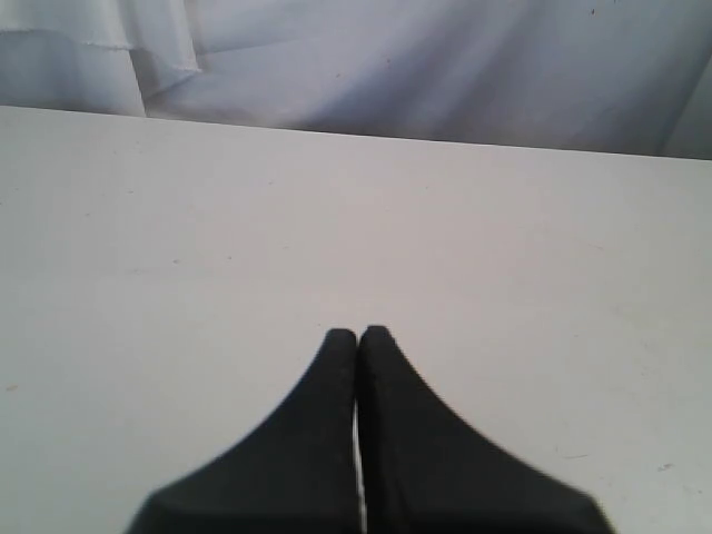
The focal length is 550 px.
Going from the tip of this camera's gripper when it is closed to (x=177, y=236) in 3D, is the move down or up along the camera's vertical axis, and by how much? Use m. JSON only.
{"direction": "up", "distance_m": 0.037}

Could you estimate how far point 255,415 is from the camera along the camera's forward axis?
32.5 cm

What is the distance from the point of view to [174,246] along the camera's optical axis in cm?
46.4

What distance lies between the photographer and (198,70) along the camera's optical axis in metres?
0.82

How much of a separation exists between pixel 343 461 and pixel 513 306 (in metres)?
0.38

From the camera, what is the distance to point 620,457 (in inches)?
12.38

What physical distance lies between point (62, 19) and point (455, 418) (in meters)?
0.83

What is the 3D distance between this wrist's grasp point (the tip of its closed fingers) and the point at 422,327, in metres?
0.28

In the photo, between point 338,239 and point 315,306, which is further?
point 338,239

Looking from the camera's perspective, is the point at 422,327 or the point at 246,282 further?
the point at 246,282

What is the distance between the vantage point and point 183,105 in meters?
0.86

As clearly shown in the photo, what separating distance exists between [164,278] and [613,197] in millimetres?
453

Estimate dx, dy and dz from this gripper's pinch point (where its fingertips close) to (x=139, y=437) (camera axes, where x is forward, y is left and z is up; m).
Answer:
(0.189, 0.121, -0.077)

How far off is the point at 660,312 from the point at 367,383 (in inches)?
15.98

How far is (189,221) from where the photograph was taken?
49.8cm

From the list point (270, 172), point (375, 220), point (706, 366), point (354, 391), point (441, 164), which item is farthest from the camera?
point (441, 164)

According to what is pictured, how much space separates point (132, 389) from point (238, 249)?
0.518 ft

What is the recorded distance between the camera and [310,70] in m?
0.80

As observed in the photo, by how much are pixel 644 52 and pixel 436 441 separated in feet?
2.91

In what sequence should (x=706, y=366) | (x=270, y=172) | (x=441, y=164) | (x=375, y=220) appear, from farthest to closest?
1. (x=441, y=164)
2. (x=270, y=172)
3. (x=375, y=220)
4. (x=706, y=366)

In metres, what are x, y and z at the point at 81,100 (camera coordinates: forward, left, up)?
(0.796, 0.392, 0.204)

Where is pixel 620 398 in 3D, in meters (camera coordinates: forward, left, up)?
(0.351, -0.169, -0.099)

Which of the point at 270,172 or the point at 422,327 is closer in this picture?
the point at 422,327

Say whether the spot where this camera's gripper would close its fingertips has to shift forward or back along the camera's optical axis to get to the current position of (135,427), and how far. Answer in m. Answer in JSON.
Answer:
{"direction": "forward", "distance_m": 0.194}

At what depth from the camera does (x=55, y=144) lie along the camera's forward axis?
2.036 ft

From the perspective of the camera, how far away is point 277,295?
0.42 meters

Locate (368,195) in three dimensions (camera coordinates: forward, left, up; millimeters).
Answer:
(557, -15, 48)
